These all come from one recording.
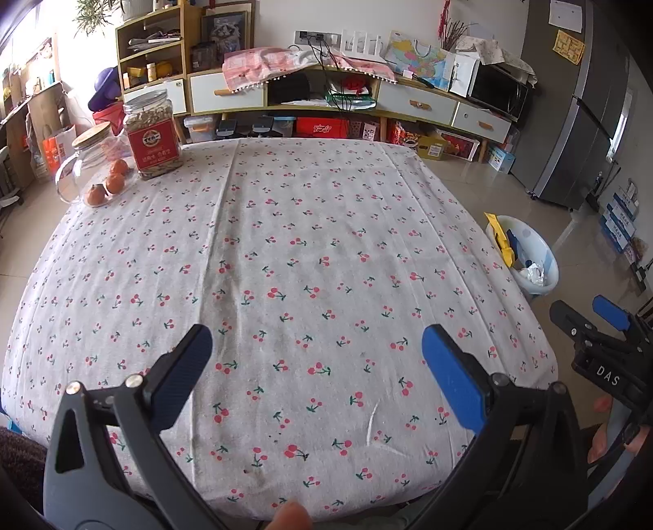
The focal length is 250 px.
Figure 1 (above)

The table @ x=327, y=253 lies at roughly 29 cm from the camera.
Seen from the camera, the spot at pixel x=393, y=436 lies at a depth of 16 cm.
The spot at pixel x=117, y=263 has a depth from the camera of 25 cm.
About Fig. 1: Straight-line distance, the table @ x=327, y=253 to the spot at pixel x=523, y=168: 182 cm.
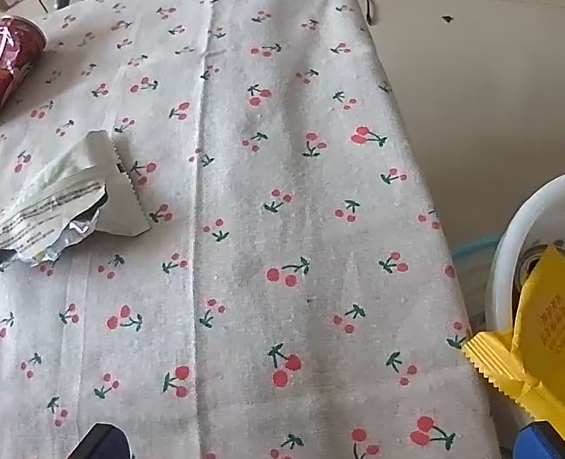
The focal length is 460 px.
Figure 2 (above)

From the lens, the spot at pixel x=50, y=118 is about 28 cm away.
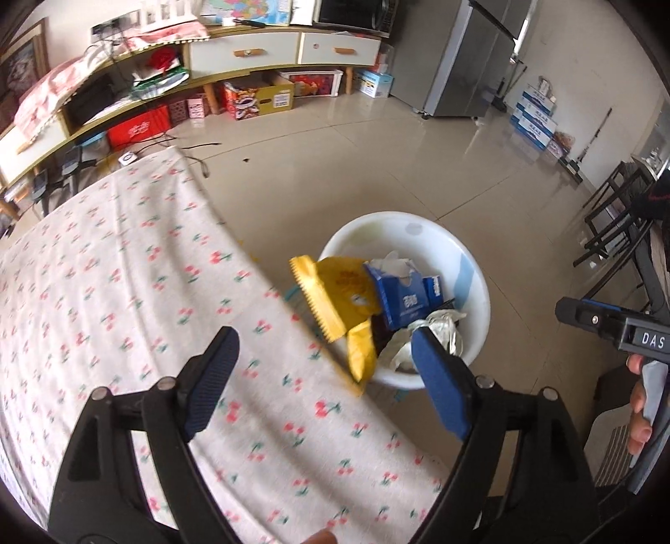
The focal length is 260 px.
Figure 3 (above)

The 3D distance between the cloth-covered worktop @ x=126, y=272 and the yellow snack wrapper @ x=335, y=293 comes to 19 cm.
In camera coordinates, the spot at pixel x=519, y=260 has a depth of 74 cm.
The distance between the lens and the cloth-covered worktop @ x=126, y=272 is 18 cm.
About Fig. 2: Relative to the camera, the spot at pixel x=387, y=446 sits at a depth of 17 cm.
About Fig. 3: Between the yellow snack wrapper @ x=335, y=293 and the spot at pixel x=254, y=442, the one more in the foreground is the spot at pixel x=254, y=442.
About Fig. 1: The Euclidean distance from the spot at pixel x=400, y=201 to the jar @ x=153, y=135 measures 43 cm.
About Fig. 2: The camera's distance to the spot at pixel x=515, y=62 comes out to 70 cm.
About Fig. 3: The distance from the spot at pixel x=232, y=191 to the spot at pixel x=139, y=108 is 64 cm.
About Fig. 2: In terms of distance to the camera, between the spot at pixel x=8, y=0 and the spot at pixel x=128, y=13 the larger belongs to the spot at pixel x=8, y=0.
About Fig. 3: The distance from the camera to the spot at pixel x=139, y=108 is 70 cm.
